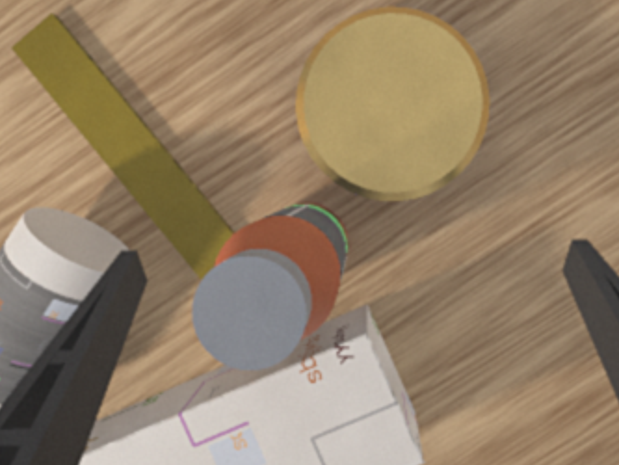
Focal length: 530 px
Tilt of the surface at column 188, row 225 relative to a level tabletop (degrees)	0
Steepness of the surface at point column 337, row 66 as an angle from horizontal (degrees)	0
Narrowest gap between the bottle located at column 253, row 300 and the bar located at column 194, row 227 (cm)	0.4
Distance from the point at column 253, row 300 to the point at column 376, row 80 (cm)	12.3
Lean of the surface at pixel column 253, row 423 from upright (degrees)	90
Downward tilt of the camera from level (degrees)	81
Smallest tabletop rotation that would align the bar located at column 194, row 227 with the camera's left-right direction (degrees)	50
